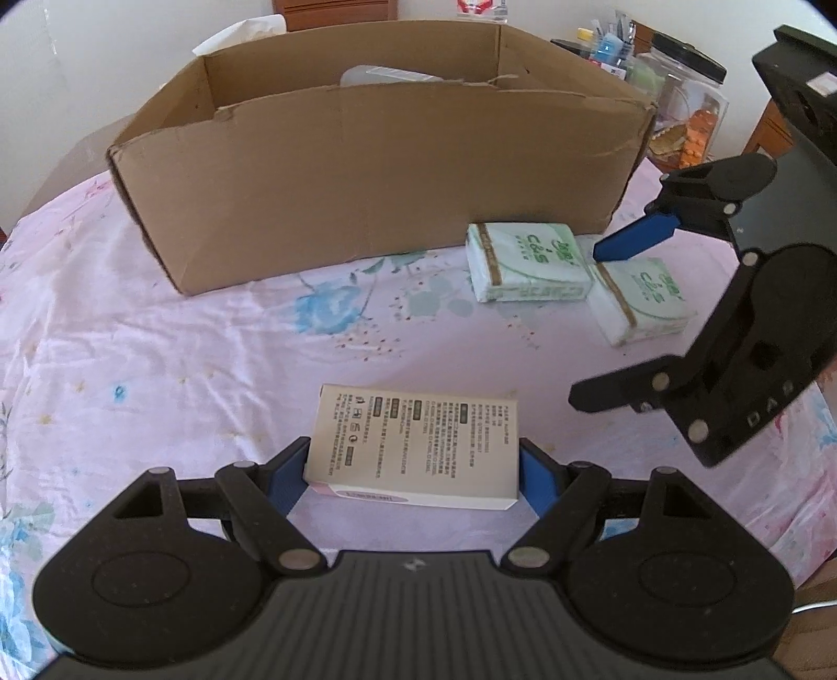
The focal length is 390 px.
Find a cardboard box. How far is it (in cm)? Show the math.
Pixel: (379, 444)
Edge pixels: (312, 439), (518, 457)
Apparent span = √((518 − 312)² + (457 − 439)²) = 207 px
Physical span ≈ 7.6 cm
Depth = focal length × physical span / apparent span = 390 × 7.6 / 207 = 14.3 cm
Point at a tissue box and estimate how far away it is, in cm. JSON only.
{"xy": [516, 260], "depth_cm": 19.9}
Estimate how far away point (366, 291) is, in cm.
21.1
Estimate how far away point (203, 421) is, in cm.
16.6
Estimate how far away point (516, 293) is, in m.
0.20
